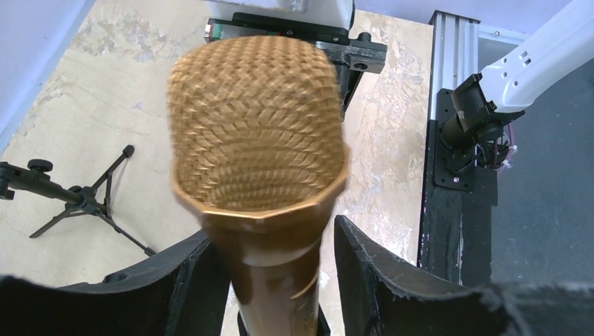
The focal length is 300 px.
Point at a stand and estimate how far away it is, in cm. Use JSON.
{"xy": [21, 178], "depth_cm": 30.7}
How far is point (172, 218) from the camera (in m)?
0.474
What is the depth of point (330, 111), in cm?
7.6
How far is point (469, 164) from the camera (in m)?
0.514
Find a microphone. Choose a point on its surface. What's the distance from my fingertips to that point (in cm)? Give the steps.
Where the fingertips would meet: at (285, 220), depth ≈ 14.8 cm
Microphone: at (260, 169), depth ≈ 7.5 cm
Forward = object depth - fingertip depth = 7.5 - 14.8 = -7.3 cm
Right of the fingertips ≈ -0.2 cm
Down from the fingertips ≈ -2.4 cm
Straight-line distance = sqrt(forward^2 + right^2 + down^2) = sqrt((-7.3)^2 + (-0.2)^2 + (-2.4)^2) = 7.7 cm
